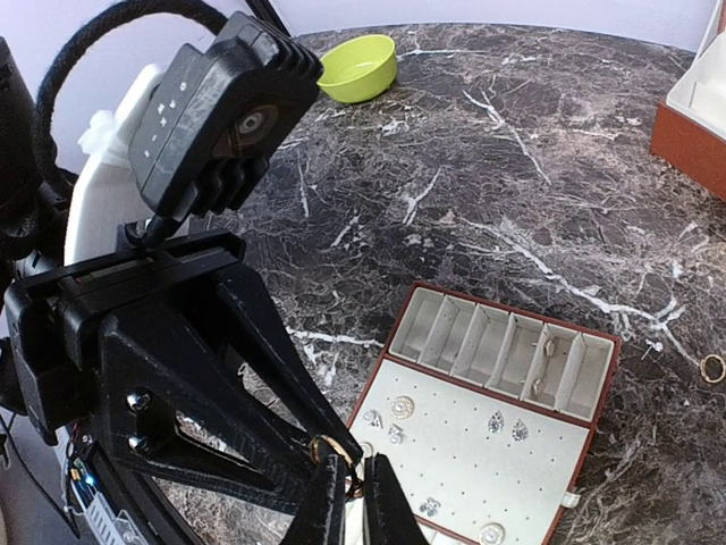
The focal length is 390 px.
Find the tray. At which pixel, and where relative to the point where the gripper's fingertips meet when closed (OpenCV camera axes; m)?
[602, 392], offset (0.152, 0.020, 0.102)

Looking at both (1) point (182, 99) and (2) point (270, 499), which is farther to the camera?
(2) point (270, 499)

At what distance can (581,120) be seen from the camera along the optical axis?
0.318 m

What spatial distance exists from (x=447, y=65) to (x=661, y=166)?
289 mm

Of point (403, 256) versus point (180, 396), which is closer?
point (180, 396)

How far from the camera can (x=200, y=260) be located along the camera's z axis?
0.427 feet

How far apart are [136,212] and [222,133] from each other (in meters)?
0.049

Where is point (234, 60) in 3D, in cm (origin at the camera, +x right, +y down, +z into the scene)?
(-2.4, -4.4, 7.0)

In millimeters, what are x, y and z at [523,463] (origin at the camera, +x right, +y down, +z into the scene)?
(102, 113, 197)

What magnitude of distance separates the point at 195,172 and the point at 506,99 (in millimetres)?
385

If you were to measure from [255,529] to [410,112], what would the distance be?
1.459 feet

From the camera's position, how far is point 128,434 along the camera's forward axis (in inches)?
4.21

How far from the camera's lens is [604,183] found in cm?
28.0

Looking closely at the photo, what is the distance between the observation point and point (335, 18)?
631mm

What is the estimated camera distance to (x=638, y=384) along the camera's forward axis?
0.205 m

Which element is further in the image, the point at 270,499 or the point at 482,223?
the point at 482,223

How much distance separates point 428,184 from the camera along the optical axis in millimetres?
357

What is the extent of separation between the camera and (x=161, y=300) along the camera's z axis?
10.4cm

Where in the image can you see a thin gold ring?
(340, 452)
